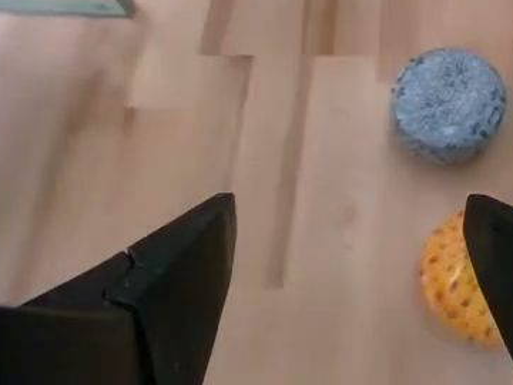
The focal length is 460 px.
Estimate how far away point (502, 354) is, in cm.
24.3
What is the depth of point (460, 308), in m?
0.216
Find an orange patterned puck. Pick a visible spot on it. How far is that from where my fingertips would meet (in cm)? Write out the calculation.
Where the fingertips would meet: at (353, 212), depth ≈ 11.0 cm
Orange patterned puck: at (453, 294), depth ≈ 22.0 cm
Forward = object depth − fingertip depth = 22.0 − 11.0 = 11.0 cm
Right of the fingertips ≈ 5.9 cm
Down from the fingertips ≈ 5.9 cm
Straight-line distance = √(forward² + right² + down²) = √(11.0² + 5.9² + 5.9²) = 13.8 cm
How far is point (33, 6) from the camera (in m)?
0.392
